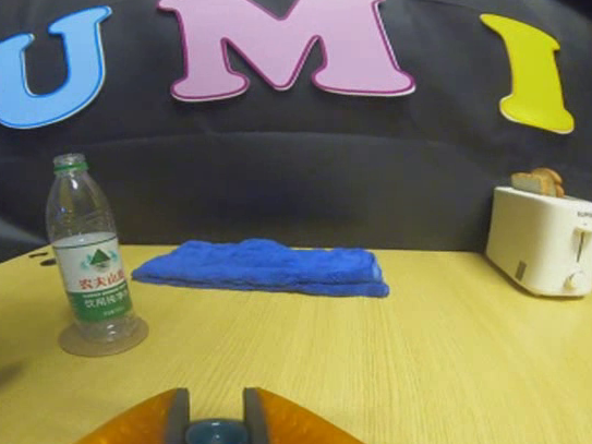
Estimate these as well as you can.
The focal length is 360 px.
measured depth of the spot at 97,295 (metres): 0.293
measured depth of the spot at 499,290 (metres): 0.438
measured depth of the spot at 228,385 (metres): 0.254
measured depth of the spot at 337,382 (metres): 0.262
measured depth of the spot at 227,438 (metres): 0.093
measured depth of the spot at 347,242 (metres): 0.632
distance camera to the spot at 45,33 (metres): 0.494
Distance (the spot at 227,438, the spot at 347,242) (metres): 0.552
